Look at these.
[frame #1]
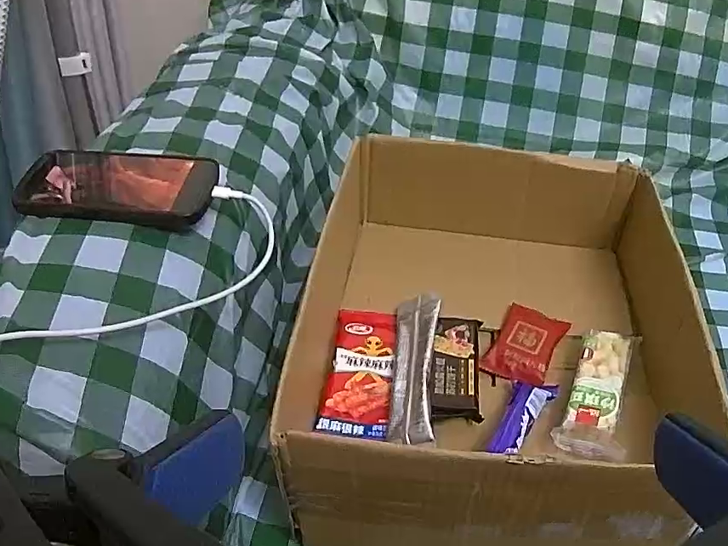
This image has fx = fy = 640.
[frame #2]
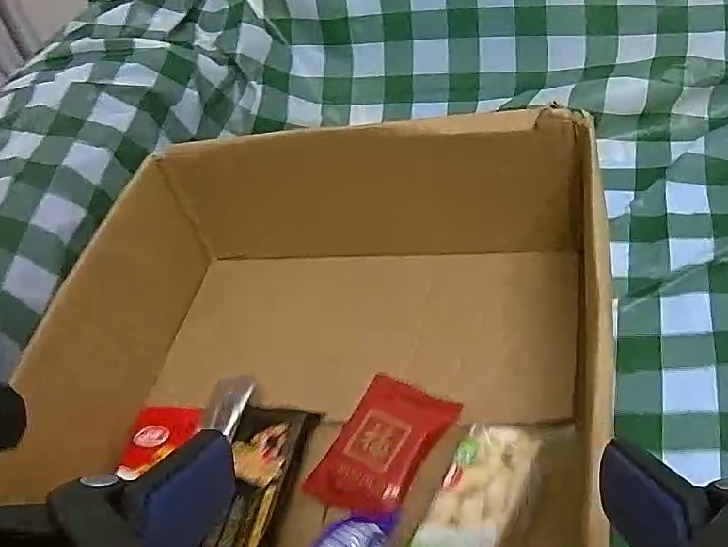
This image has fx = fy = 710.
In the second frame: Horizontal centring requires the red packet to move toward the right.
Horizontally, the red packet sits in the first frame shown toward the right.
